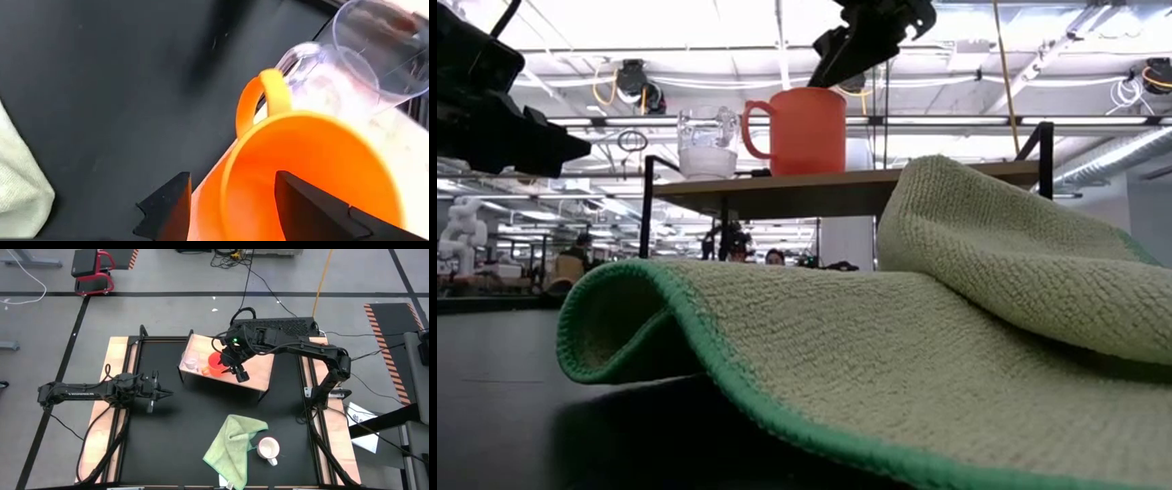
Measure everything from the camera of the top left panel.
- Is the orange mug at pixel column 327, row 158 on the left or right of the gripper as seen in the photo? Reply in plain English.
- I'm going with right.
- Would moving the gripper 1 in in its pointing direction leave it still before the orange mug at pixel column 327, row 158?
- Yep.
